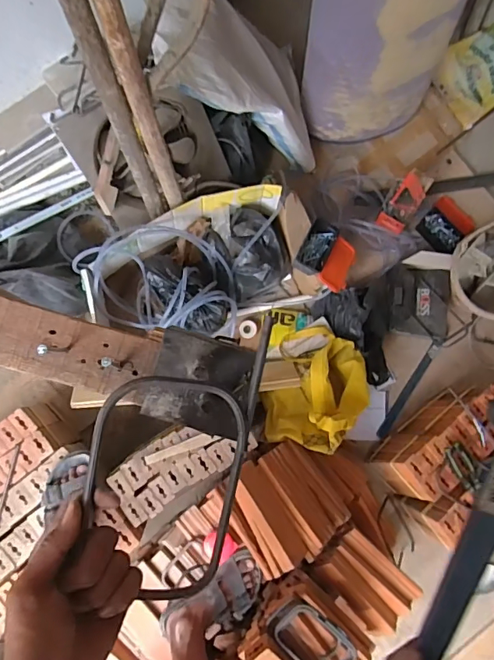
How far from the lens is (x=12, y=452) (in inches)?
41.83

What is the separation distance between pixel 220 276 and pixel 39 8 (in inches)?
28.71

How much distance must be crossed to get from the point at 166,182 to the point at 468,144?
1.08 m

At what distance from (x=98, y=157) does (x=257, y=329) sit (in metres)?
0.62

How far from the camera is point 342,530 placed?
1.12m

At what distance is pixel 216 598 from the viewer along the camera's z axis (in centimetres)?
104.1

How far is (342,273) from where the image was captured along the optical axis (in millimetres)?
1266

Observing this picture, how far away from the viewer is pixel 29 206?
4.275 ft

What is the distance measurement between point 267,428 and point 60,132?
0.90 m

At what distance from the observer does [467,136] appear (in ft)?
5.07

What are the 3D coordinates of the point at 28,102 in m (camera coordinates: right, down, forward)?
(-0.579, -0.601, 1.239)

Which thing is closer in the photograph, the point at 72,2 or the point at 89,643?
the point at 89,643

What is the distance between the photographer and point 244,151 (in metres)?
1.27

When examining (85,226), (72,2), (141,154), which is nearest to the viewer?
(72,2)

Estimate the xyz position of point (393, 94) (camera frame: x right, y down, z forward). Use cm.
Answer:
(40.6, -65.0, 129.5)

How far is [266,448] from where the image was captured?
1.14 metres

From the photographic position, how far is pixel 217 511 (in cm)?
111.0

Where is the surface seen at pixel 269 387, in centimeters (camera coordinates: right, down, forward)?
(6.0, 14.9, 122.2)

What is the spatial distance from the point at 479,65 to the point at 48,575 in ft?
5.71

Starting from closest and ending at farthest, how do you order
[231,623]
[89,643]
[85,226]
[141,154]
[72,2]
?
[89,643], [72,2], [141,154], [231,623], [85,226]

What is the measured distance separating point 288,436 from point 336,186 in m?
0.76

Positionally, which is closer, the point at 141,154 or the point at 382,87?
the point at 141,154

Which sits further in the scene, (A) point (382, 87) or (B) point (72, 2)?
(A) point (382, 87)
